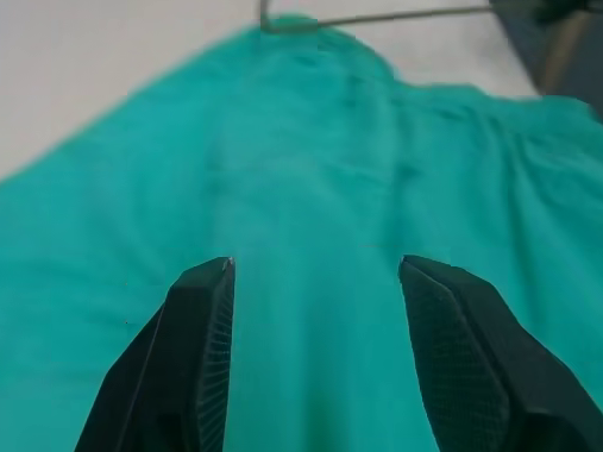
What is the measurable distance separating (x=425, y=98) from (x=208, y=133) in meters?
0.129

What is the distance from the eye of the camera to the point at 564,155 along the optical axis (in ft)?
0.794

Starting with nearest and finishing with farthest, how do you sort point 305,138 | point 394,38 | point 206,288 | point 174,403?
point 174,403
point 206,288
point 305,138
point 394,38

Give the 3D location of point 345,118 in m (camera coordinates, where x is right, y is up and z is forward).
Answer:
(0.025, 0.062, 0.272)

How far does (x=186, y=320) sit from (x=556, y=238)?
189mm

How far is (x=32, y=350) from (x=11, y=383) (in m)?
0.014

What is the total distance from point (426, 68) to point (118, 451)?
323mm

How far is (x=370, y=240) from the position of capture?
19.8 centimetres

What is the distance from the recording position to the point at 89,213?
22.5 cm

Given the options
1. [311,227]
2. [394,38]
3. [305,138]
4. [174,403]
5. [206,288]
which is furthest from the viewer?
[394,38]

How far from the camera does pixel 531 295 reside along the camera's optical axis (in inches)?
7.63

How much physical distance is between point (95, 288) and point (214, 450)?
0.486ft

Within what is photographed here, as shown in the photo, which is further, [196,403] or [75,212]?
[75,212]

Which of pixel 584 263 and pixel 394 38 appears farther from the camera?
pixel 394 38

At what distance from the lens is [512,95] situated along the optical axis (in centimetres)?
30.1

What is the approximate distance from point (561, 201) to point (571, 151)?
1.54 inches

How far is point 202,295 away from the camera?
79 mm

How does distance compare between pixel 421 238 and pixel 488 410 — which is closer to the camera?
pixel 488 410

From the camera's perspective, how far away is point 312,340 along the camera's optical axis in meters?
0.151

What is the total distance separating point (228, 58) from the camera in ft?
1.088

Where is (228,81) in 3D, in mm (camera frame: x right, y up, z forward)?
(-49, 96, 312)

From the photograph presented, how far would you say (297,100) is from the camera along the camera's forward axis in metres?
0.287

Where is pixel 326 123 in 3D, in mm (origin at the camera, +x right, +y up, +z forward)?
(14, 59, 271)
